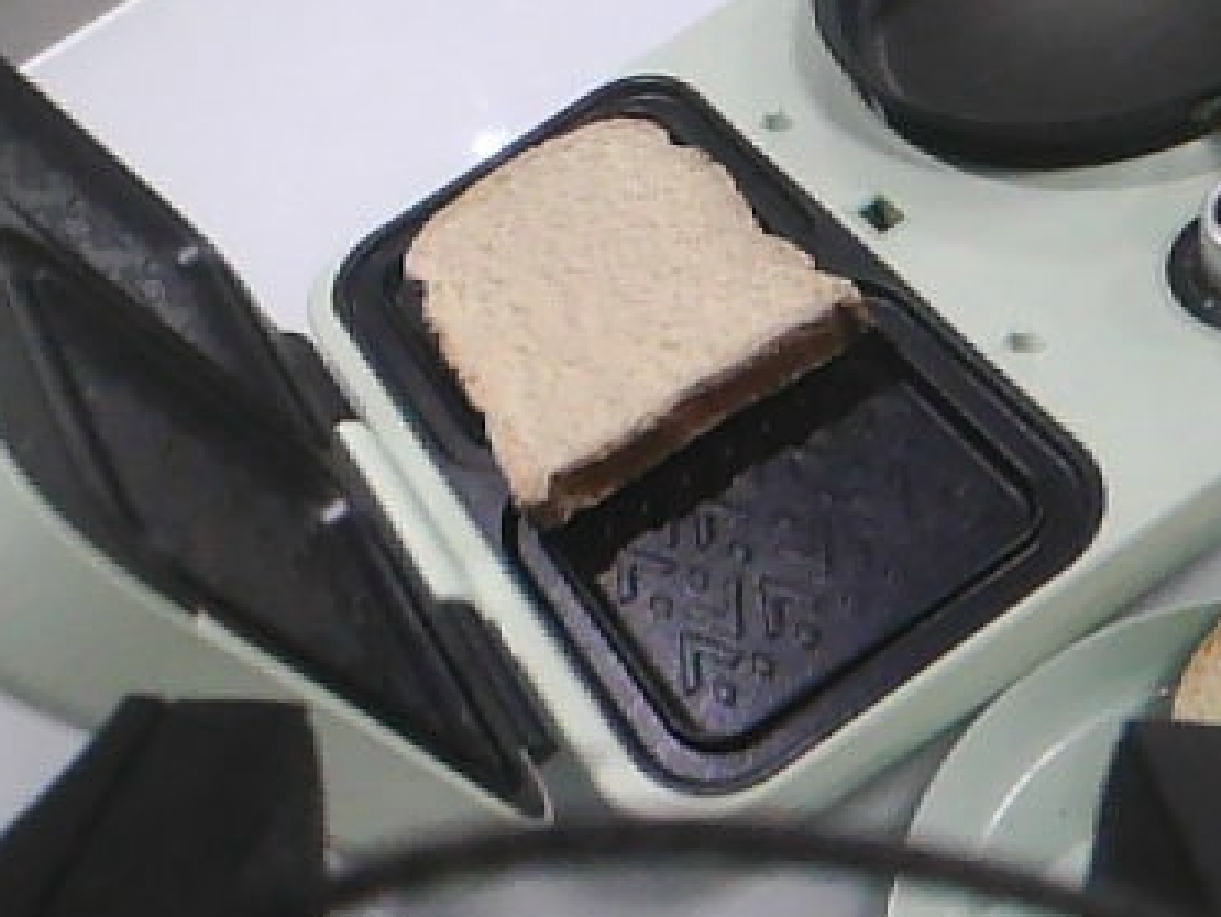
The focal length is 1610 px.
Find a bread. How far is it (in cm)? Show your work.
Pixel: (615, 305)
Edge pixels: (462, 387), (751, 208)
Size in the image = sqrt((751 - 462)**2 + (387 - 208)**2) = 340 px
Actual size ~ 9.7 cm
Depth = focal length * actual size / size in the image = 1610 * 9.7 / 340 = 45.9 cm
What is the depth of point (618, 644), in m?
0.409
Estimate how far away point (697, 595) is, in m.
0.413
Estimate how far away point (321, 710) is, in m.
0.277
